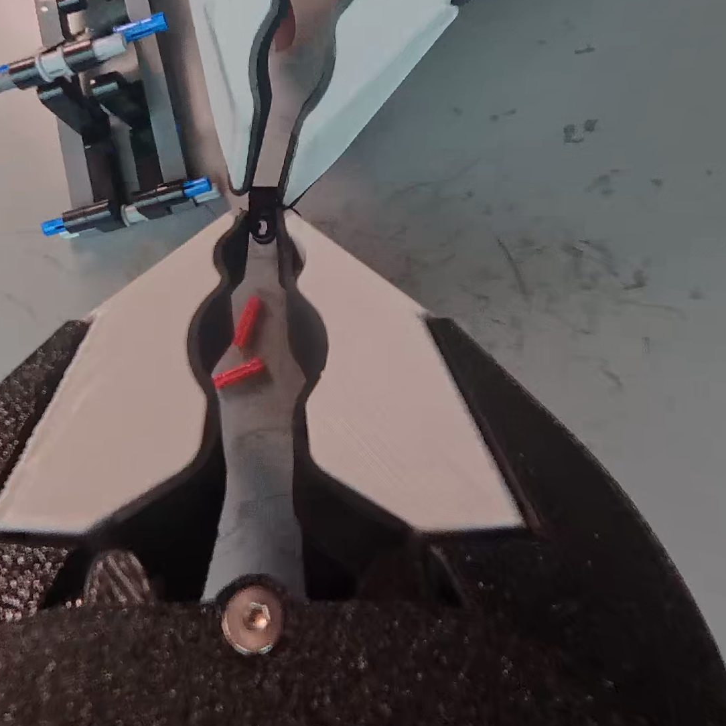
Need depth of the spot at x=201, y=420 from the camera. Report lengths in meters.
0.077
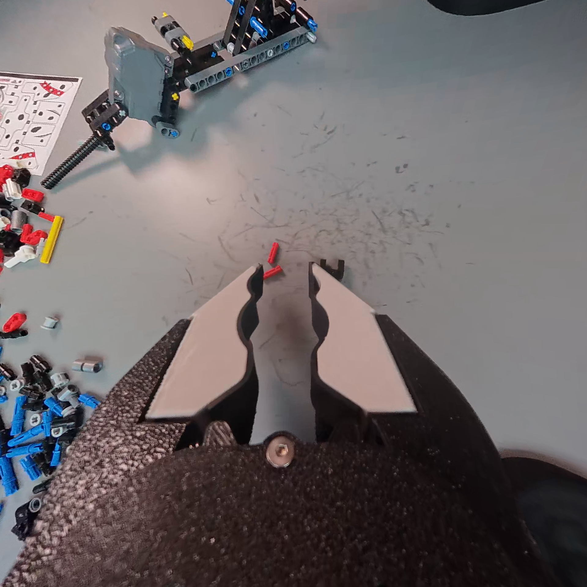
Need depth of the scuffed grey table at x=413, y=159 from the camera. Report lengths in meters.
0.183
